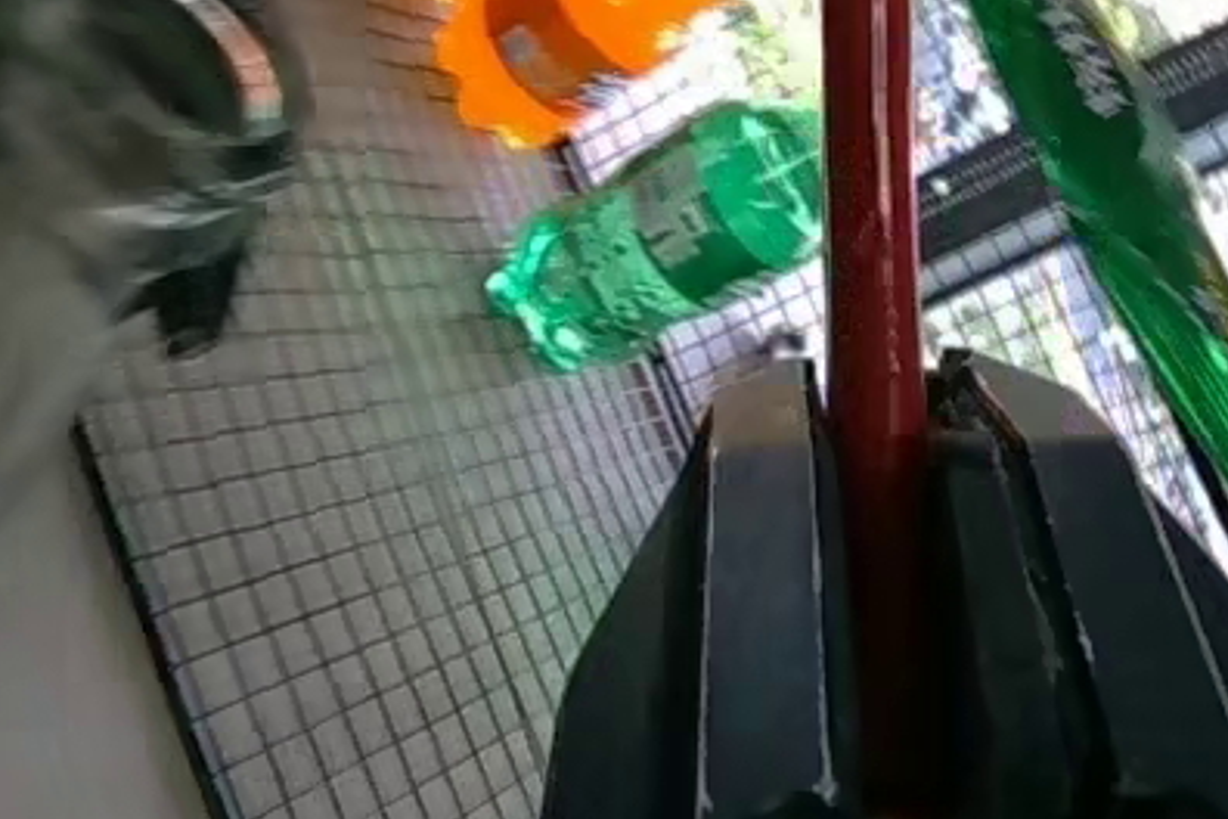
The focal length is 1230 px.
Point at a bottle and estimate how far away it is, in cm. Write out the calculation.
Location: (717, 206)
Opposite edges: (630, 166), (707, 308)
Size in the image = √((707 − 630)² + (308 − 166)²) = 162 px
Actual size ≈ 5.4 cm
Distance from the camera = focal length × actual size / size in the image = 1230 × 5.4 / 162 = 41.0 cm
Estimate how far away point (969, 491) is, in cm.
7.6
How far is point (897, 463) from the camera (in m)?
0.079
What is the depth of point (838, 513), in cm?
7.3
